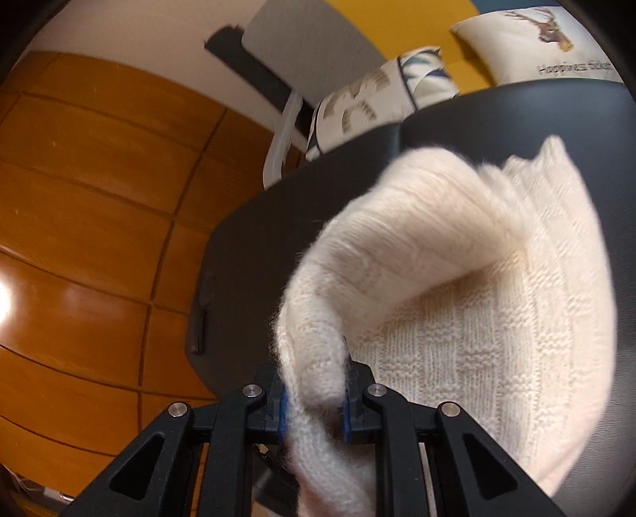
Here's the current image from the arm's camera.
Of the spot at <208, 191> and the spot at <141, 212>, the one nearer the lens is the spot at <141, 212>.
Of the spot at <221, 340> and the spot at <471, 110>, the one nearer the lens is the spot at <471, 110>.
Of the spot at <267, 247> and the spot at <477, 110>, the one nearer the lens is the spot at <477, 110>.
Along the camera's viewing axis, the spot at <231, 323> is 56.3 centimeters out.
